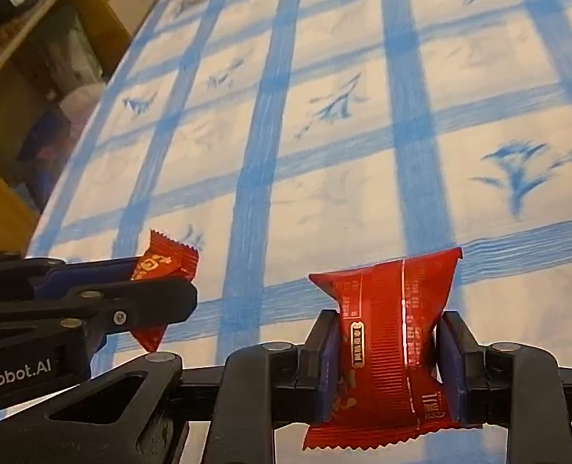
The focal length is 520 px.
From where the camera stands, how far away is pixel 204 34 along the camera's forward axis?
601 millimetres

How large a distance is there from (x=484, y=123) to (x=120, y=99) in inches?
17.21

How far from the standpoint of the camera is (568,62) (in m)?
0.318

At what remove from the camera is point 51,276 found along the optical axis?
206mm

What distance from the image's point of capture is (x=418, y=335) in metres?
0.130

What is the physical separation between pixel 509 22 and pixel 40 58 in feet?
4.506

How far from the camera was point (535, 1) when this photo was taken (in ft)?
1.226

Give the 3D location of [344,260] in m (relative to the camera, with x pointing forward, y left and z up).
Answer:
(0.309, -0.034, -0.016)

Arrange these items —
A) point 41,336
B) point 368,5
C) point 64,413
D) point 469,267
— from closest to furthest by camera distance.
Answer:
1. point 64,413
2. point 41,336
3. point 469,267
4. point 368,5

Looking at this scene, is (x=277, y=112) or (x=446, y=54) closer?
(x=446, y=54)

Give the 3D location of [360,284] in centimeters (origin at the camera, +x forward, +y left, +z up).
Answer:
(14.4, -2.0, -1.4)

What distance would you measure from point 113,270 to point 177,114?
0.321 meters

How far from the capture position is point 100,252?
43.0 centimetres

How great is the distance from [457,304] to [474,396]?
0.572 ft

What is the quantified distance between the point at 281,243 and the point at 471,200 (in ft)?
0.400

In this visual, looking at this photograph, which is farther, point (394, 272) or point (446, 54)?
point (446, 54)

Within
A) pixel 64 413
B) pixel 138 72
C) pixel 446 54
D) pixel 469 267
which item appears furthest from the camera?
pixel 138 72

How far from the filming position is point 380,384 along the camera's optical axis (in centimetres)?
12.7

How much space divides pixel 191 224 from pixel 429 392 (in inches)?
11.51

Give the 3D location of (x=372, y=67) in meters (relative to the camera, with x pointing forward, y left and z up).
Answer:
(0.409, -0.067, 0.131)

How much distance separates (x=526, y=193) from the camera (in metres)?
0.276

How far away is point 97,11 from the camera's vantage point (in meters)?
1.231

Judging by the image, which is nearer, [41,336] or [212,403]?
[212,403]
